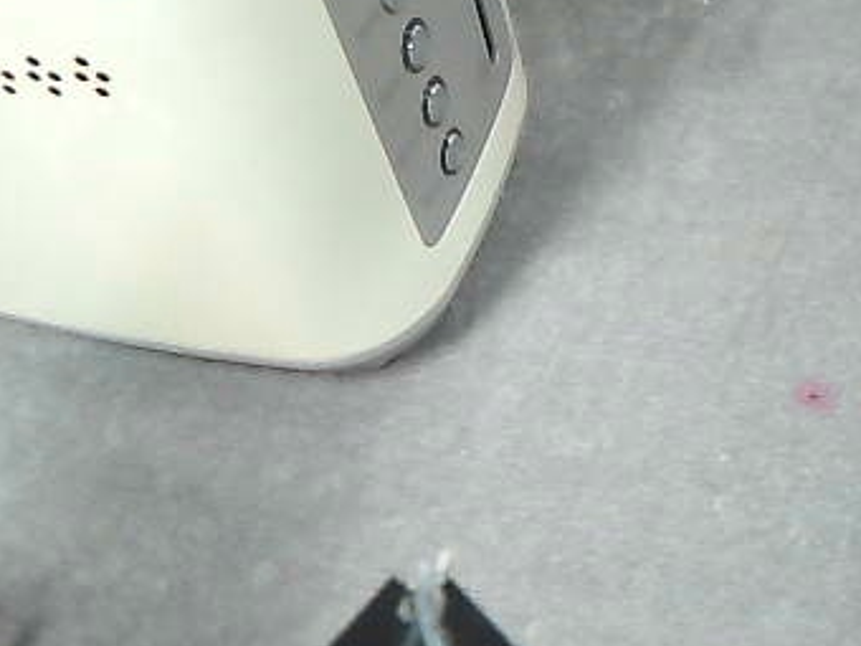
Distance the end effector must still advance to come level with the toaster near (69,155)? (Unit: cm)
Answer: 17.9 cm
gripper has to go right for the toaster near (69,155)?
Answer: no
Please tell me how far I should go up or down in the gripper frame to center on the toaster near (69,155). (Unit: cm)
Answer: 2.0 cm up
